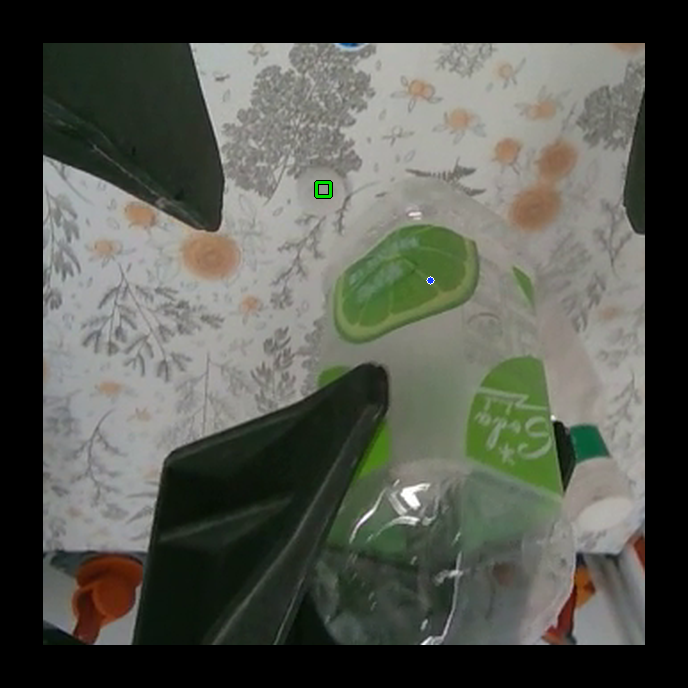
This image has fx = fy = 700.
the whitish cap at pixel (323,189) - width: 3 cm.
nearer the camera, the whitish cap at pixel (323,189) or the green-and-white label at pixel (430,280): The green-and-white label.
